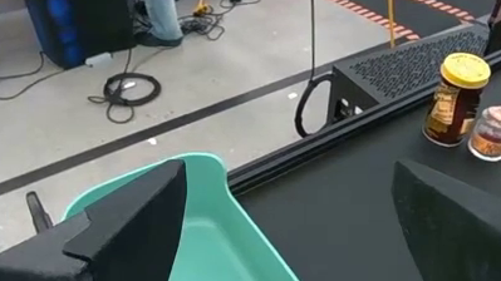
Query: Robot, how far forward along the gripper's axis is the green tray seen at [224, 261] from your fingertips? Answer in centimeters. Answer in a sentence.
Result: Looking down the gripper's axis, the fingertips are behind the green tray seen at [224, 261] by 21.2 centimetres.
Query: hmm, the green tray seen at [224, 261]... left of my hand or right? Answer in a sentence.
Result: With the gripper as reference, the green tray seen at [224, 261] sits to the left.
